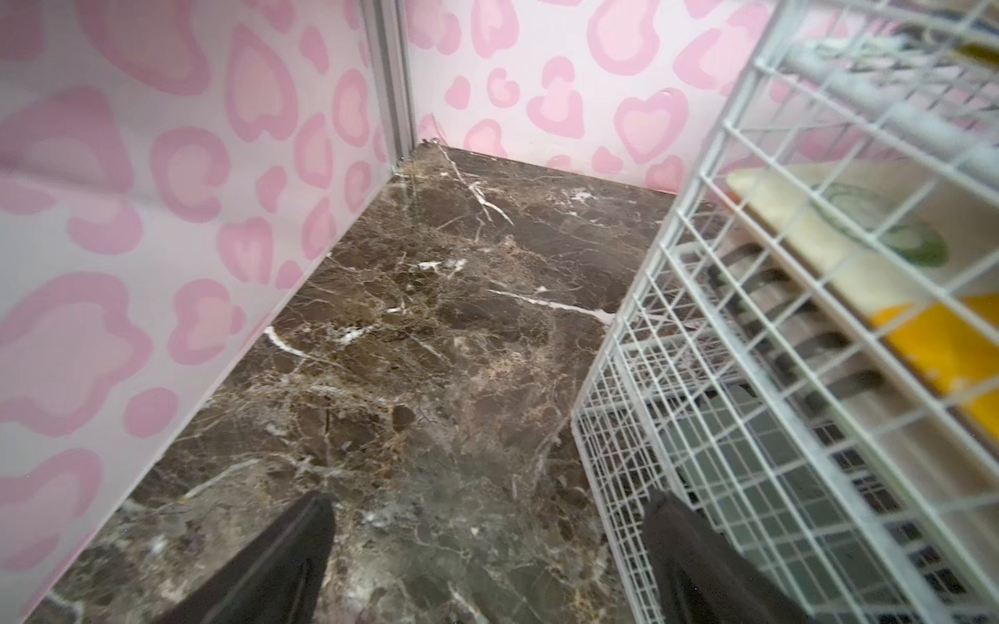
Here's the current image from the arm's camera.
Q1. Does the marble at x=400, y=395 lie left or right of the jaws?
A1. left

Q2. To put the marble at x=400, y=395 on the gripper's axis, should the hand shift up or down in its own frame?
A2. Go down.

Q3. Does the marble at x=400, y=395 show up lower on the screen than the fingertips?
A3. No.

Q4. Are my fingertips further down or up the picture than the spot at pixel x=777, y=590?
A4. The fingertips are further up in the picture.

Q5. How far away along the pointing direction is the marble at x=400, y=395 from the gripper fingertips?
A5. Still 5.3 inches.

